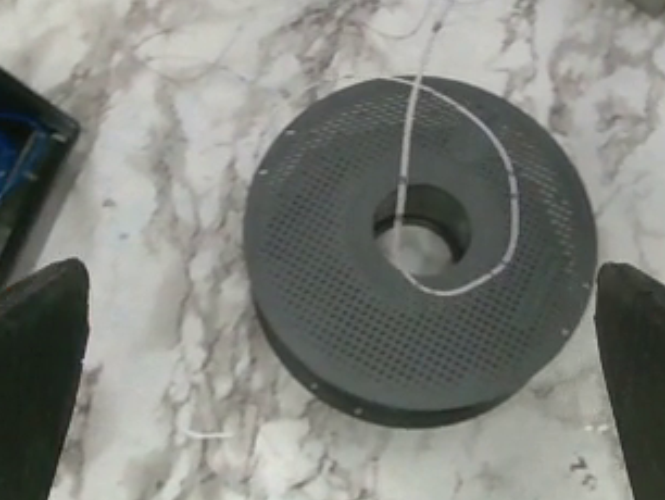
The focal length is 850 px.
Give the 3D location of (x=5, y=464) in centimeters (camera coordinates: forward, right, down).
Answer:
(12.0, -4.4, 2.9)

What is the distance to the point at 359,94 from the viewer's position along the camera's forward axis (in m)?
0.506

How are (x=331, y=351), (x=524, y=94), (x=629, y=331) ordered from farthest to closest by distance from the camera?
(x=524, y=94), (x=331, y=351), (x=629, y=331)

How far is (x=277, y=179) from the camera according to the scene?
0.486m

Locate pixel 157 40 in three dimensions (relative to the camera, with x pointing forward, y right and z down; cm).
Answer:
(59.6, -12.3, -14.8)

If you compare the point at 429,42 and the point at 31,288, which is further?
the point at 429,42

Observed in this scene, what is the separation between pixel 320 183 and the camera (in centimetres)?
48.6

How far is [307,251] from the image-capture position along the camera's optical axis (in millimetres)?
472

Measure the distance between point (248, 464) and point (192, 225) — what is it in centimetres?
15.1

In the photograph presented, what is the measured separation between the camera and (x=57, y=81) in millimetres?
582

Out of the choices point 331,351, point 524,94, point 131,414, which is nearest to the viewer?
point 331,351

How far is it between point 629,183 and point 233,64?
0.930 feet

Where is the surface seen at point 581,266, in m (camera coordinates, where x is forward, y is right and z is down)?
(0.471, 0.139, 0.009)

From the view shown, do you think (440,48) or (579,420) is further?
(440,48)

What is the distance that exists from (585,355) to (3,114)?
389 millimetres

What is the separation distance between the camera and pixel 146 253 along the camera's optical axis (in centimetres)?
54.0

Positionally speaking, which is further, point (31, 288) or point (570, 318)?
point (570, 318)

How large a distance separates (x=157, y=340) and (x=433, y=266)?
0.174 metres

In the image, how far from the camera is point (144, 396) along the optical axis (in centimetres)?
50.9

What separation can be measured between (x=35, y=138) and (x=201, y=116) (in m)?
0.111

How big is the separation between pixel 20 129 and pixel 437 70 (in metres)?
0.281

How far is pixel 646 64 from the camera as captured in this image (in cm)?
59.9

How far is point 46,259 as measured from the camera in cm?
53.7
